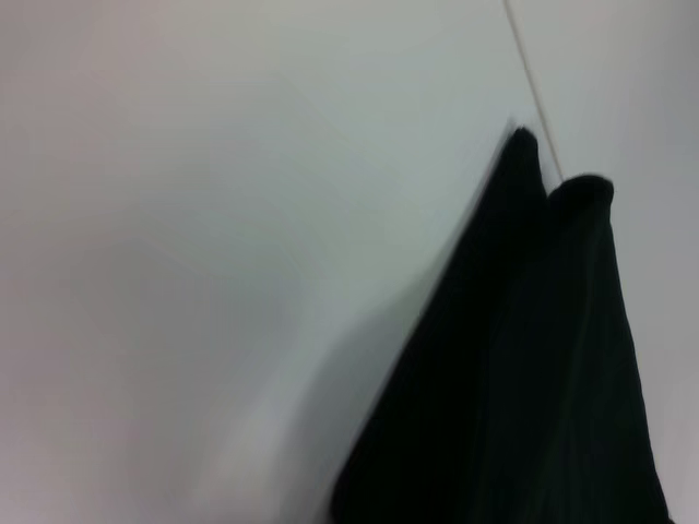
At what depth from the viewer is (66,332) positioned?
0.125 m

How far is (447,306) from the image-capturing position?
0.229m

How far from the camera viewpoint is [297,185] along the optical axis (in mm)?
178

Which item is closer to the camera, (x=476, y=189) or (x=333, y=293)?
(x=333, y=293)

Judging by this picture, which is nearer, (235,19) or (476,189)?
(235,19)

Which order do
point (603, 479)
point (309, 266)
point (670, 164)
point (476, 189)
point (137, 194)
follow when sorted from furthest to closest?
point (670, 164) → point (603, 479) → point (476, 189) → point (309, 266) → point (137, 194)

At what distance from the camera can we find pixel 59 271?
0.125 m

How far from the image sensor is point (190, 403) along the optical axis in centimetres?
14.8

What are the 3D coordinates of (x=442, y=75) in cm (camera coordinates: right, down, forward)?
(3.6, -6.9, 24.2)

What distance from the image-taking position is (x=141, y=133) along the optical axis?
0.140 metres

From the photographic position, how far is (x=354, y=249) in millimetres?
197

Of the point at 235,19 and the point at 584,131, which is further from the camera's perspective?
the point at 584,131

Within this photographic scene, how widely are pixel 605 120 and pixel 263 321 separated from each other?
0.297 m

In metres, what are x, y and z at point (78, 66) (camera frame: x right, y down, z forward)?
(-0.051, -0.038, 0.129)

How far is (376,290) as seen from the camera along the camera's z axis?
0.205 meters

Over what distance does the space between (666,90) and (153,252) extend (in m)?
0.483

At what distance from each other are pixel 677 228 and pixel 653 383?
137 millimetres

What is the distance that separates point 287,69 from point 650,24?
0.395 meters

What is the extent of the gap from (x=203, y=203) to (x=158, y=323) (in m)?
0.030

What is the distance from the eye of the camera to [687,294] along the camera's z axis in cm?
55.4

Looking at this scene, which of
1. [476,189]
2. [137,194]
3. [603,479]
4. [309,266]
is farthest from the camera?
[603,479]

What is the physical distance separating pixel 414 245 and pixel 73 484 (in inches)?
5.18

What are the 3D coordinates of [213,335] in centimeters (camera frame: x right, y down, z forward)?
(-3.0, 1.6, 15.3)
